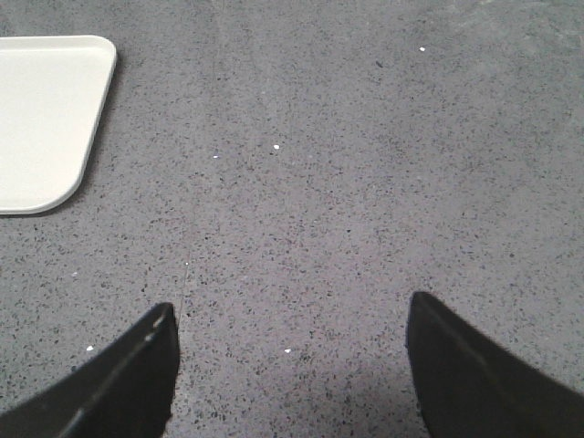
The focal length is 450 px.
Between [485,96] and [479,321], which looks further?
[485,96]

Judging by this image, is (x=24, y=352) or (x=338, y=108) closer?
(x=24, y=352)

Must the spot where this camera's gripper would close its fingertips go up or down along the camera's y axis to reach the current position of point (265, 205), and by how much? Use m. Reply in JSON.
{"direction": "up", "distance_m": 0.034}

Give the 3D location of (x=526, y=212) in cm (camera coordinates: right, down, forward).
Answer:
(18.5, 0.3, 35.3)

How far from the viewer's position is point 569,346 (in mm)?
291

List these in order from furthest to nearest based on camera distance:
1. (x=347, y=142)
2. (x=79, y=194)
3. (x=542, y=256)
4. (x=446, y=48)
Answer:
(x=446, y=48)
(x=347, y=142)
(x=79, y=194)
(x=542, y=256)

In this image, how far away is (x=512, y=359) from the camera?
0.081m

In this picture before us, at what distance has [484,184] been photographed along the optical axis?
1.210 ft

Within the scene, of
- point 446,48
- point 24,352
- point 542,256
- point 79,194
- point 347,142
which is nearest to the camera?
point 24,352

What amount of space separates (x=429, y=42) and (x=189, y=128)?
0.273 m

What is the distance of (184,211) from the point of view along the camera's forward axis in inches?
13.87

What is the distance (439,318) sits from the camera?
0.321 ft

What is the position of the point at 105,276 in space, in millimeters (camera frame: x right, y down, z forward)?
(-130, 48, 319)

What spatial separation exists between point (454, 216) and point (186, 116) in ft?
0.820

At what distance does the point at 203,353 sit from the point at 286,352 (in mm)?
53

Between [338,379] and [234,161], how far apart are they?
194mm

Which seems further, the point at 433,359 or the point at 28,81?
the point at 28,81

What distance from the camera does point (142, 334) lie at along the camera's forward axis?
0.094 metres

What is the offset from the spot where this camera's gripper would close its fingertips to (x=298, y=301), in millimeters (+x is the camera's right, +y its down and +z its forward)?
(4, 32, 192)

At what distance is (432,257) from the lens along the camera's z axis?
1.078 feet

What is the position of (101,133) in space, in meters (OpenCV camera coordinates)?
(-0.166, -0.066, 0.402)

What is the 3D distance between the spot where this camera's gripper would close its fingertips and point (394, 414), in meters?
0.185

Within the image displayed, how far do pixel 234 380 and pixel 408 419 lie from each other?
0.106m

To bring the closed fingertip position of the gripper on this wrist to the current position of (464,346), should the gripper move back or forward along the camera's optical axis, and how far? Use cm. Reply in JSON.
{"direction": "back", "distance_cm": 3.1}

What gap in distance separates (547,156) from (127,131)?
367 mm

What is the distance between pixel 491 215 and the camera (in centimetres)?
35.1

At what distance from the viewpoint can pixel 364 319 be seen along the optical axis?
301 millimetres
